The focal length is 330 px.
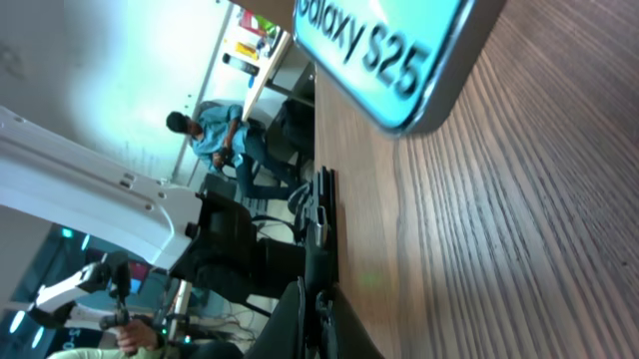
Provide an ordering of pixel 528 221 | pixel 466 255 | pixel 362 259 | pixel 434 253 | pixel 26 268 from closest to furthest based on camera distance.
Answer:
pixel 528 221 → pixel 466 255 → pixel 434 253 → pixel 362 259 → pixel 26 268

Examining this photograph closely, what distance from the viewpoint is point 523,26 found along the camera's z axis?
0.235 meters

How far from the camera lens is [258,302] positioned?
331 millimetres

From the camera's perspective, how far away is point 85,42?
90.51 inches

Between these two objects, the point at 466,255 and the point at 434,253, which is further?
the point at 434,253

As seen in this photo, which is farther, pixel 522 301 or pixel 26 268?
pixel 26 268

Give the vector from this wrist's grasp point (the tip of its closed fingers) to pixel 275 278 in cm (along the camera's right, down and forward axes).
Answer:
(-4.2, 6.6, 23.2)

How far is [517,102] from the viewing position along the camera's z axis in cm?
22.0

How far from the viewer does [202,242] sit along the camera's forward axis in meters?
0.279

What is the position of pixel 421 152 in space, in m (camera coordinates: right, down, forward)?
(0.096, -0.024, 0.295)

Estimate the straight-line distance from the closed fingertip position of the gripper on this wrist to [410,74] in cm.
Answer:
6.8

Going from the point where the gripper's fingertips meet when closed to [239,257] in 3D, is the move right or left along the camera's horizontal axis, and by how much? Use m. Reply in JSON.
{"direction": "left", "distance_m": 0.072}

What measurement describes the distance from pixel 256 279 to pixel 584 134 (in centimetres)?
27.9

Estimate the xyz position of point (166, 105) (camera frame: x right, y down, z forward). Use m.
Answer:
(-1.223, -0.597, 2.623)

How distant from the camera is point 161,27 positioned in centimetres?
223.2

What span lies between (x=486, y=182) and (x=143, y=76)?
9.096 ft

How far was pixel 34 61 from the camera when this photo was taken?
7.781 feet

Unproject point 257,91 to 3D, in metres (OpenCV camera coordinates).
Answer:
(-0.381, -0.562, 2.080)

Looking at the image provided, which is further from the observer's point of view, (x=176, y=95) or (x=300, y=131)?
(x=176, y=95)

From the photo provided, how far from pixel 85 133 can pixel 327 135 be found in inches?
120.06

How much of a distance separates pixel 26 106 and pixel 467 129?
342.9 centimetres

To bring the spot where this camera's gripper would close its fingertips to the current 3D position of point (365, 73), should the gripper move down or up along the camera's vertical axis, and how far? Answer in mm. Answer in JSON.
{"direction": "up", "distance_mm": 56}

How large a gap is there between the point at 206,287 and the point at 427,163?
23.0 cm

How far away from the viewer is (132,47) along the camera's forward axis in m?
2.318

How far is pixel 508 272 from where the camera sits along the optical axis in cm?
19.0

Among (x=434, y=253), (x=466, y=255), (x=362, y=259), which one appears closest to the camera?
(x=466, y=255)

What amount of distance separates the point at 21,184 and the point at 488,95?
0.352 m
